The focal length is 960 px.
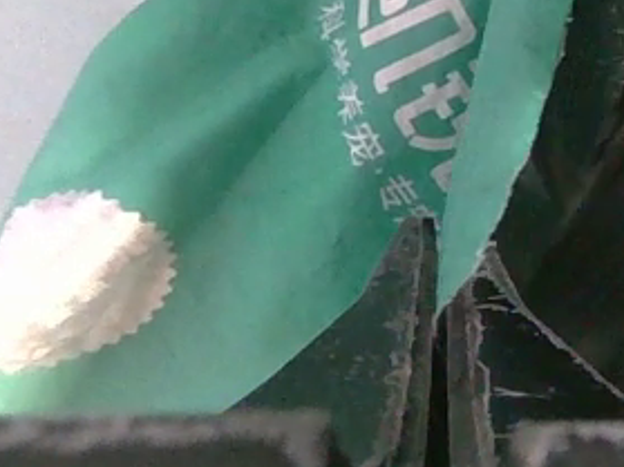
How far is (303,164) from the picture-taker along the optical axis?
168mm

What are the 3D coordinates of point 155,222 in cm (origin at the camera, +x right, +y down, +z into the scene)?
(-2.7, -0.2, 17.8)

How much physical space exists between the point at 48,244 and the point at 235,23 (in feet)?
0.173

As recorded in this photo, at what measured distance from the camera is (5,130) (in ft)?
1.374

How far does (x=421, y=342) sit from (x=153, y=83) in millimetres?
95

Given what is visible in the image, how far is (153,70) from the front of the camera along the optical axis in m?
0.174

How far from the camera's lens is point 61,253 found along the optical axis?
0.598 ft

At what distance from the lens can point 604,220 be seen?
0.140m

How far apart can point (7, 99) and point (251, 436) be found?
40.6cm

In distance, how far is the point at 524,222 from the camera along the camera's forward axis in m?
0.149

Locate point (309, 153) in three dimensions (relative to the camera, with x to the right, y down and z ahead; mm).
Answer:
(0, -14, 167)

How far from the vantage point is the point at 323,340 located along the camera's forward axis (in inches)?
3.87

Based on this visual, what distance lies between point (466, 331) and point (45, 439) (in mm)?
67

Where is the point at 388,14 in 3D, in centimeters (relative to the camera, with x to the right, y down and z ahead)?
(1.2, -3.5, 15.2)

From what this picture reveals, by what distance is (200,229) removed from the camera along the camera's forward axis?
0.179 metres

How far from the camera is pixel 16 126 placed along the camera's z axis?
1.371ft

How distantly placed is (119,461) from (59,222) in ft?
0.499

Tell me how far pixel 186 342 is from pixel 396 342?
8.8 centimetres
